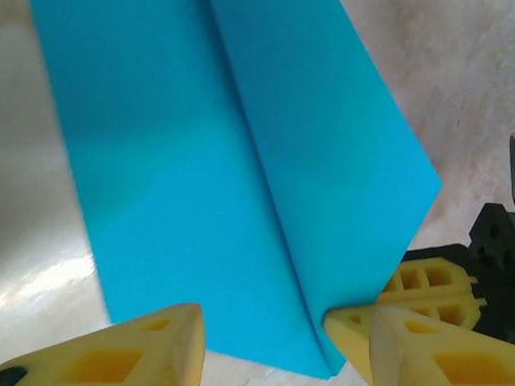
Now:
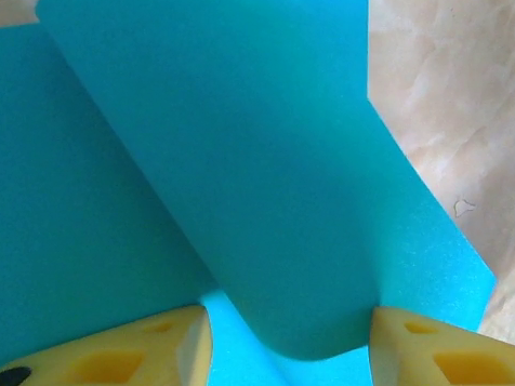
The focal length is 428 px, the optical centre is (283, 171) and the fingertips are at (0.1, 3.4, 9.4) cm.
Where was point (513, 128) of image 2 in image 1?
[412, 94]
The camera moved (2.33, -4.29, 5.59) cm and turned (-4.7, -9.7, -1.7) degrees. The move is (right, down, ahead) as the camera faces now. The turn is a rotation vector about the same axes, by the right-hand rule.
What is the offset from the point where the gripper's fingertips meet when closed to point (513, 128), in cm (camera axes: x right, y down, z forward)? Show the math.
In image 1: (412, 94)
Lens distortion: small
Without the rotation = (412, 94) rotated by (4.7, 9.7, 1.7) degrees = (503, 56)
Parallax in y = 56 - 128 = -72 px
Pixels from centre = 56 - 171 = -115 px
Depth = (focal length * move down - pixels from centre * move ahead) / parallax = (428 * (-4.29) - (-115) * 5.59) / (-72) = (-1836.12 - (-642.85)) / (-72) = -1193.27 / (-72) = 16.6 cm
Right of the camera = (x - centre x) * depth / focal length = (513 - 283) * 16.6 / 428 = 8.9 cm
Down from the camera = (y - centre y) * depth / focal length = (128 - 171) * 16.6 / 428 = -1.7 cm
From the fingertips = (right, down, depth) - fingertips = (8.9, -1.7, 16.6) - (0.1, 3.4, 9.4) = (8.8, -5.1, 7.2) cm
Is that point where the fingertips would close? no
